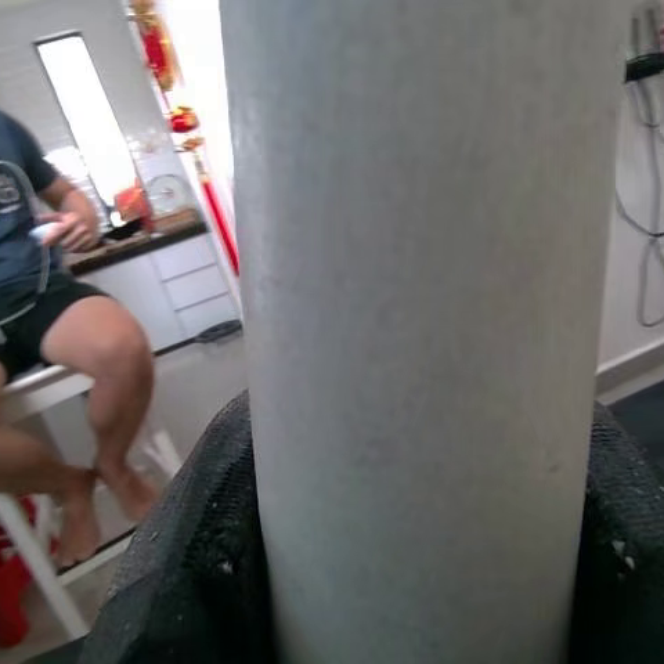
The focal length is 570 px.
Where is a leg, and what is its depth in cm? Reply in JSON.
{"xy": [421, 318], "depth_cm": 5.2}
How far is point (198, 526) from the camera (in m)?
0.06
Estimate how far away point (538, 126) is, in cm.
5.5
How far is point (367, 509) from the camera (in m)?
0.05
